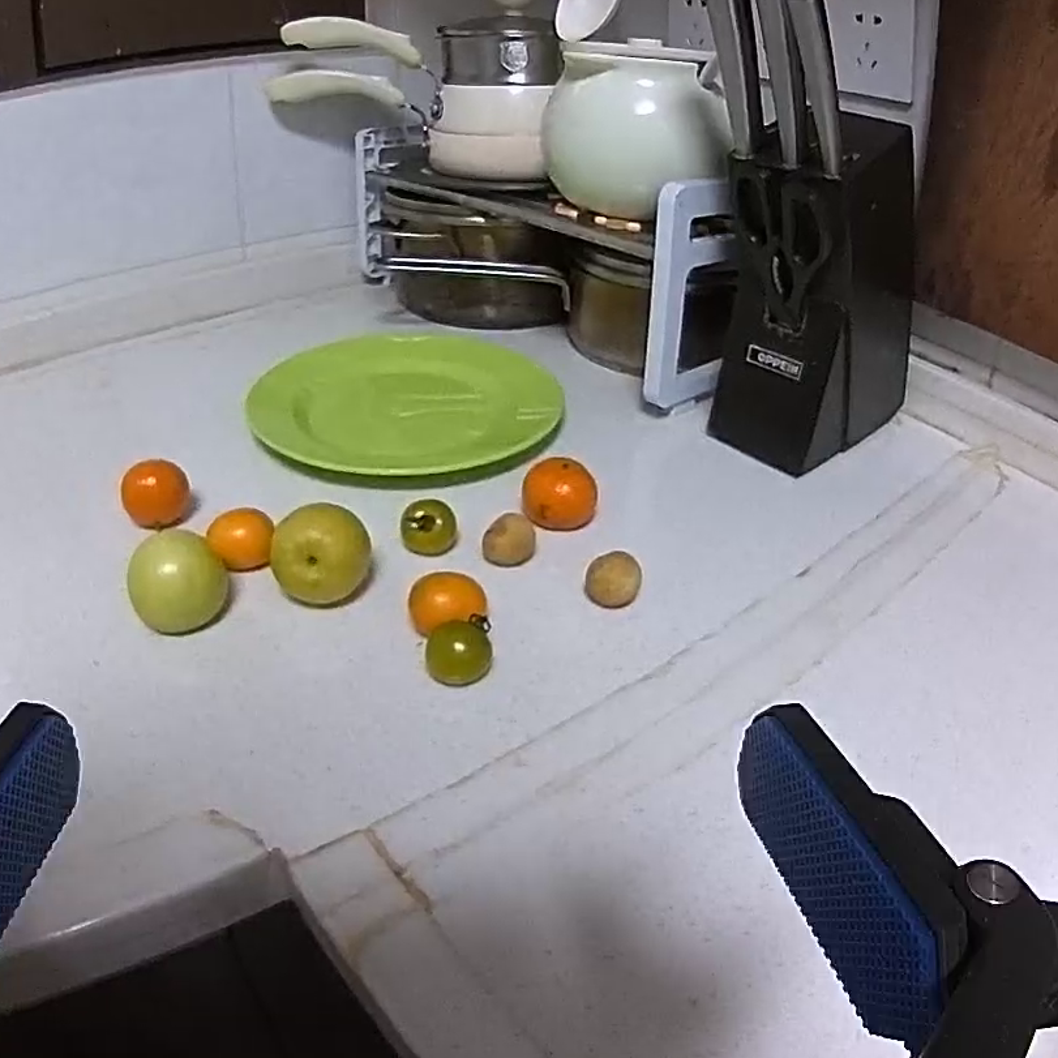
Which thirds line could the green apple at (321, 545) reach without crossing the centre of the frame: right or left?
left
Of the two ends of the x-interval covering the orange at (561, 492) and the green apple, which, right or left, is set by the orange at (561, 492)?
right
